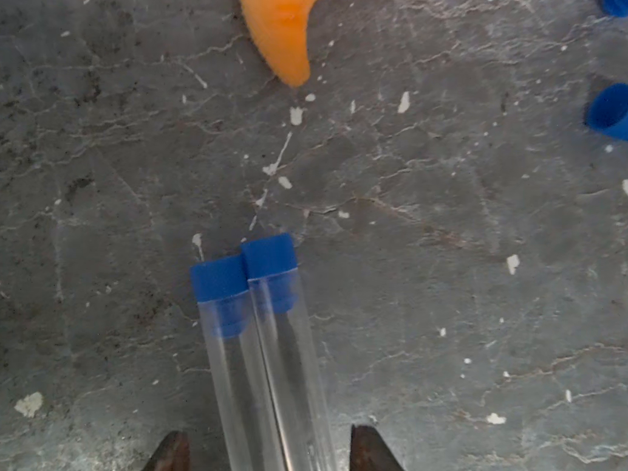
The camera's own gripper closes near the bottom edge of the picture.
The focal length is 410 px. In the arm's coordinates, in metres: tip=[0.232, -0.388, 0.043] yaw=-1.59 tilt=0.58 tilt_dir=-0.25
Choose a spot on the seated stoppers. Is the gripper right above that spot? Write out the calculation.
Seated stoppers: pixel (267, 257)
Spot straight below the gripper: (256, 411)
Gap right in the image: about 0.001 m
Gap up in the image: about 0.044 m
Image right, in the arm's axes = (cos(yaw), sin(yaw)) = (cos(-1.59), sin(-1.59)) = (-0.019, -1.000)
Image up, in the arm's axes = (-sin(yaw), cos(yaw)) = (1.000, -0.019)
Move = gap right * image right + gap up * image up = 0.001 * (-0.019, -1.000) + 0.044 * (1.000, -0.019) = (0.044, -0.002) m
New position = tip + move = (0.232, -0.388) + (0.044, -0.002) = (0.276, -0.390) m
Distance to move = sqrt(0.044^2 + (-0.002)^2) = 0.044 m
Lined up (within 0.02 m)? 0.044 >= 0.02, so no
